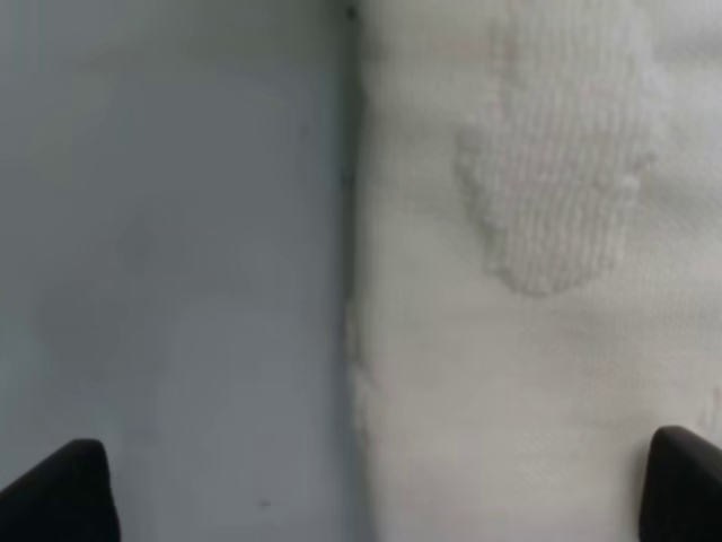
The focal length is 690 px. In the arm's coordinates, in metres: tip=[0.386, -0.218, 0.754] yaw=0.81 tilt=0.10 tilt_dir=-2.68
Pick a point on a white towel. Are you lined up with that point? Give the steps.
White towel: at (539, 288)
Spot straight below the gripper: (379, 426)
Offset right in the image: about 0.027 m
Offset up in the image: about 0.026 m
Image right, in the arm's axes = (cos(yaw), sin(yaw)) = (cos(0.81), sin(0.81)) = (0.689, 0.724)
Image up, in the arm's axes = (-sin(yaw), cos(yaw)) = (-0.724, 0.689)
Move = offset right * image right + offset up * image up = 0.027 * (0.689, 0.724) + 0.026 * (-0.724, 0.689) = (0.000, 0.037) m
Goal = tip + move = (0.386, -0.218) + (0.000, 0.037) = (0.386, -0.181) m
Length of the move = sqrt(0.000^2 + 0.037^2) = 0.037 m
Lined up (within 0.02 m)? 0.037 >= 0.02, so no
